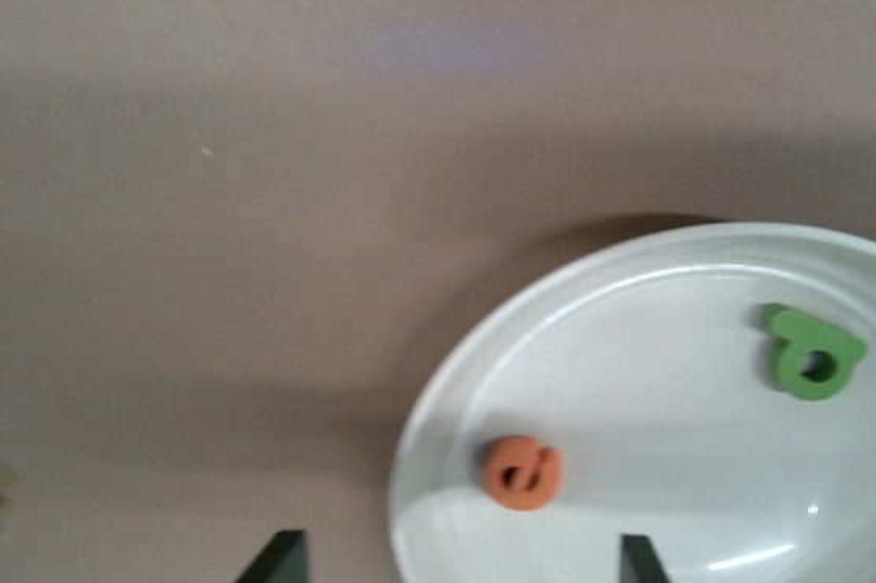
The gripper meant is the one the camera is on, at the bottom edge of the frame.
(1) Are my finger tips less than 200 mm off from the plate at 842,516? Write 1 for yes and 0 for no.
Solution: 1
